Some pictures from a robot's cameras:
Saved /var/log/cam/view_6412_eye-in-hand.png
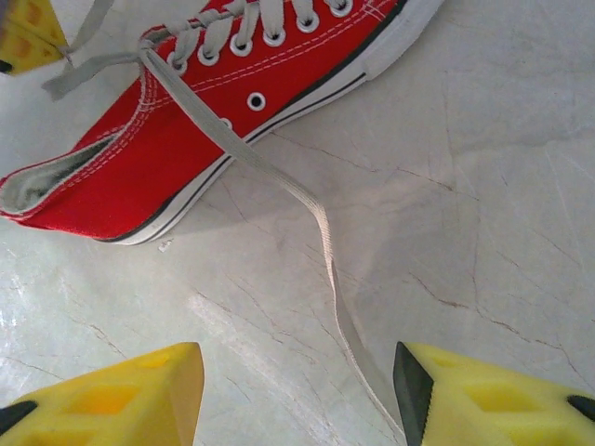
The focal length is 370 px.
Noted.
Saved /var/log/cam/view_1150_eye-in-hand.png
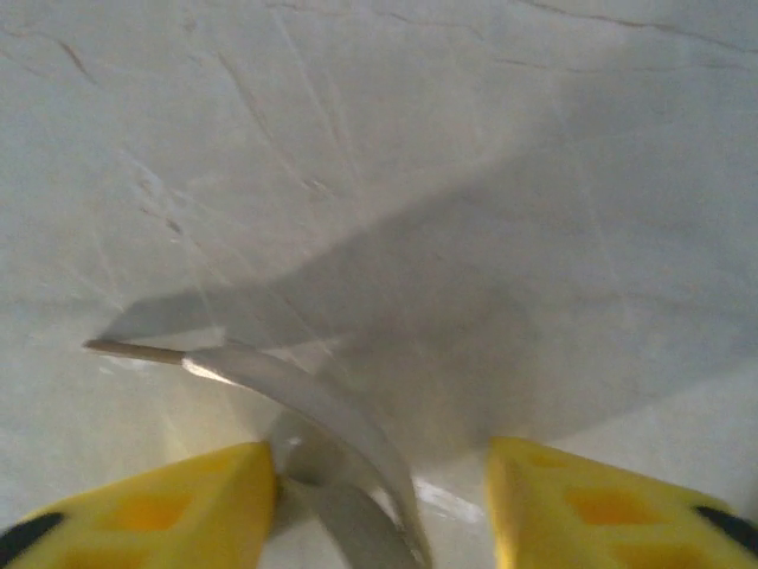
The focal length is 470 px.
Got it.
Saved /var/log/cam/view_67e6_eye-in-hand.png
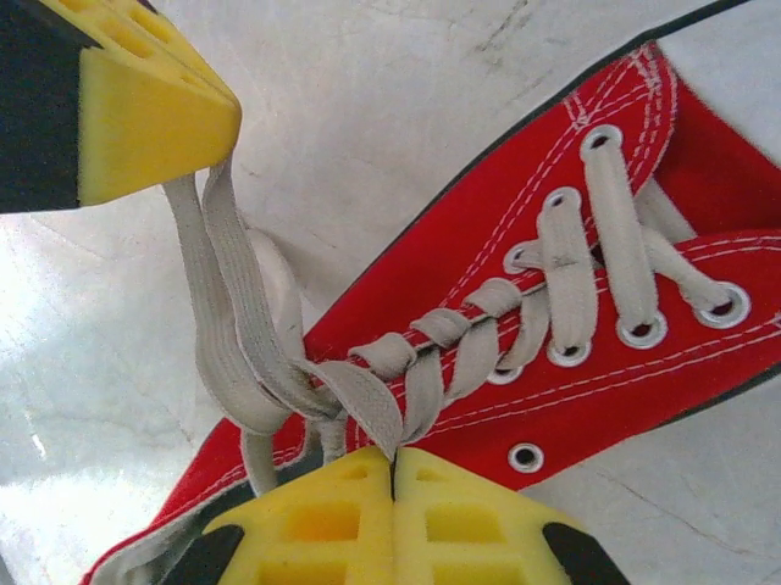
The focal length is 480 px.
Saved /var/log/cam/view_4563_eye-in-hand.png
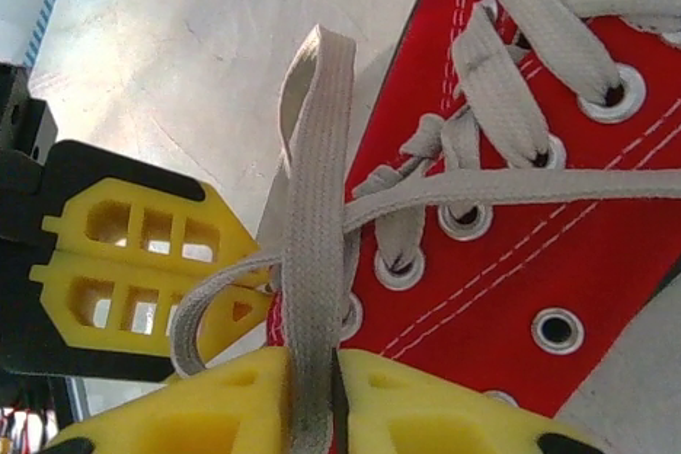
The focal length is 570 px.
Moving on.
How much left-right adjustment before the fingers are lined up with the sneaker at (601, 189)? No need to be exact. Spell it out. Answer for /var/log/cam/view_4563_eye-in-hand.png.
Right by two inches
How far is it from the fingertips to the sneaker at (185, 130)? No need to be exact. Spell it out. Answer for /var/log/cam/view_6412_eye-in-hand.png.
Five inches
